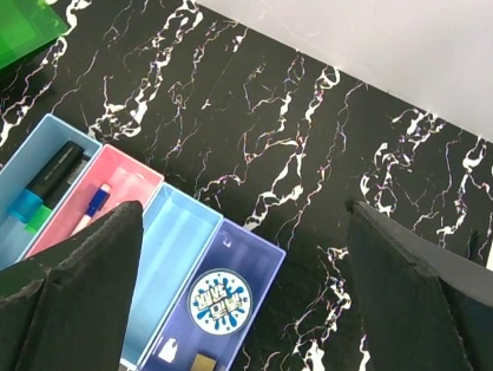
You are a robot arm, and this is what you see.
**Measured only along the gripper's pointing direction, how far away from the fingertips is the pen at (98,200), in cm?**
About 21.5 centimeters along the axis.

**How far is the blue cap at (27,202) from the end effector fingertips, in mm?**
Looks like 439 millimeters.

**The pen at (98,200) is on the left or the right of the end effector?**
I'd say left.

